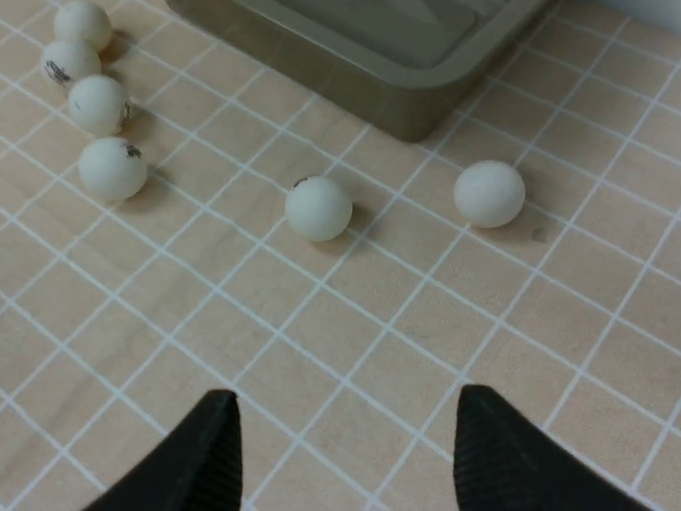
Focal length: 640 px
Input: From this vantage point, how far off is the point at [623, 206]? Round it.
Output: approx. 0.39 metres
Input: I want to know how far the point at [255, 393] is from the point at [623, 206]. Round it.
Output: approx. 0.24 metres
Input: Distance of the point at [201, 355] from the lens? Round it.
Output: approx. 0.36 metres
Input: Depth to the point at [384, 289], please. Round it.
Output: approx. 0.37 metres
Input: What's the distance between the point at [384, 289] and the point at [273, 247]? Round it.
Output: approx. 0.07 metres
